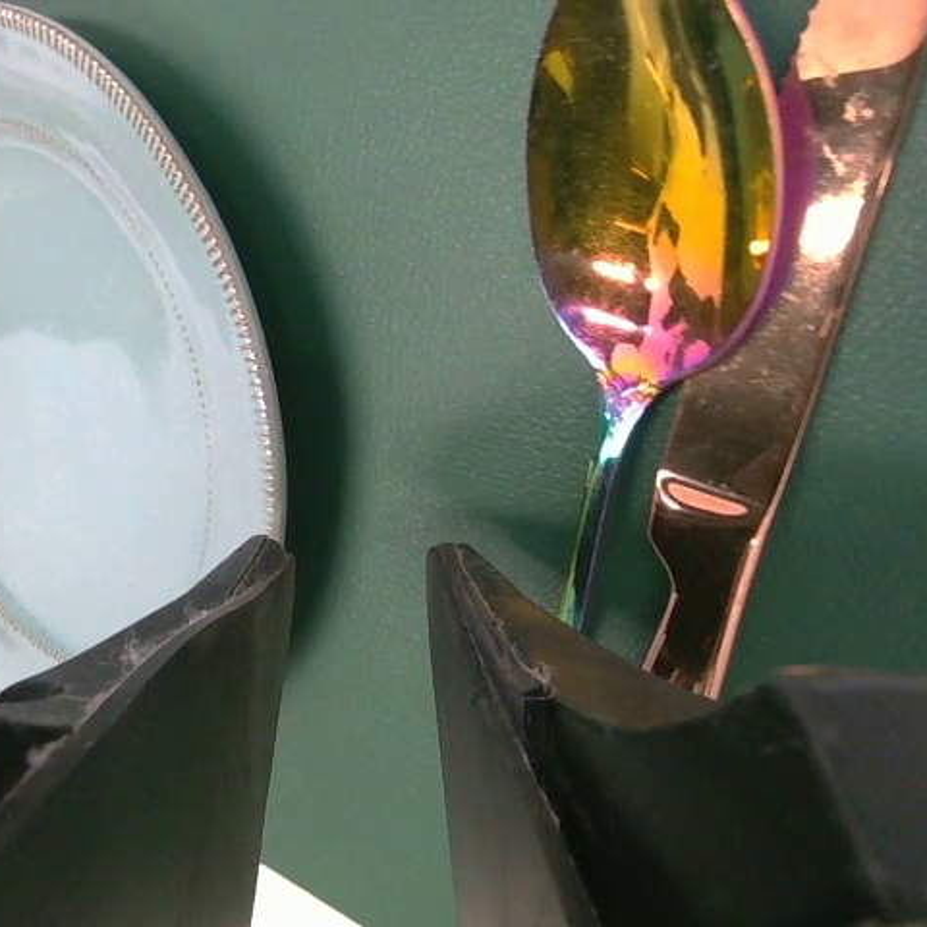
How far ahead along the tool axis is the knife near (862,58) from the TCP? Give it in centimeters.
3.0 centimeters
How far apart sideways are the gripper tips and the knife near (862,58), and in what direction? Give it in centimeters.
7.2 centimeters right
